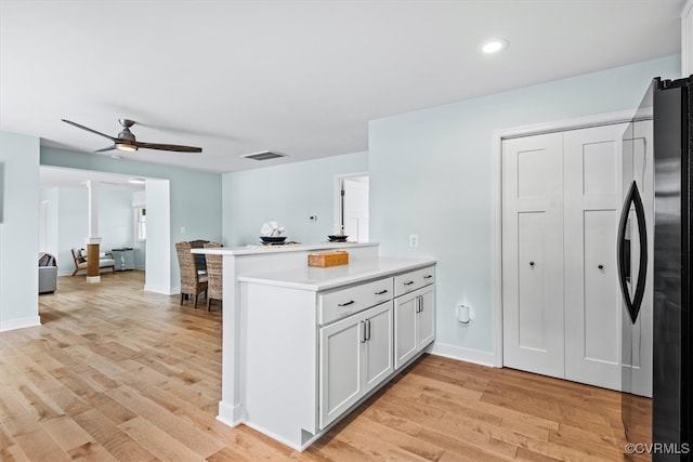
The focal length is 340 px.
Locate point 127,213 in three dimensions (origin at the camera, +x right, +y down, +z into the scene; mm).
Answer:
(-6735, -532, 10359)

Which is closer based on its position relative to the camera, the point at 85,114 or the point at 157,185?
the point at 85,114

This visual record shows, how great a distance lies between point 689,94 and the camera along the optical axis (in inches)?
47.5

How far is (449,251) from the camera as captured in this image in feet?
10.3

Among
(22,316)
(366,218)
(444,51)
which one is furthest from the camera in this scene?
(366,218)

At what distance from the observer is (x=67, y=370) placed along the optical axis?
2.86 metres

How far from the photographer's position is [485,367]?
2904 mm

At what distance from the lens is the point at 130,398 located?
2.37 m

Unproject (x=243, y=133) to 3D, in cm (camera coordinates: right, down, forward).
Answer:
(-130, -123, 425)

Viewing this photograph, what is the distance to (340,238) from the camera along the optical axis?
11.1 feet

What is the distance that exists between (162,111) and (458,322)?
3523mm

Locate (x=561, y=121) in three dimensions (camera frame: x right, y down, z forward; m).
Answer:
(1.69, -0.86, 2.65)

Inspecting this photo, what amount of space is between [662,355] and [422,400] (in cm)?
142

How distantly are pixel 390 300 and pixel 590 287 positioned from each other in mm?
1571

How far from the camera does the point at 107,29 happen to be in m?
1.98

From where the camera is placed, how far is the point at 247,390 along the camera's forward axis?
206cm

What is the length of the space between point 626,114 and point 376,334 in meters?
2.37

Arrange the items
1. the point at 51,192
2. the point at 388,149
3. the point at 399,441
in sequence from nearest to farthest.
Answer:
the point at 399,441 < the point at 388,149 < the point at 51,192

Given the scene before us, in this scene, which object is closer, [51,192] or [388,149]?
[388,149]

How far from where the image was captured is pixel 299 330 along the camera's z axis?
1.80m

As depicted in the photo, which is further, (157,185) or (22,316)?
(157,185)

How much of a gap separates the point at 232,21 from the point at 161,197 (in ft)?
17.9

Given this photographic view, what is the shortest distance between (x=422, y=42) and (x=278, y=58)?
3.22ft
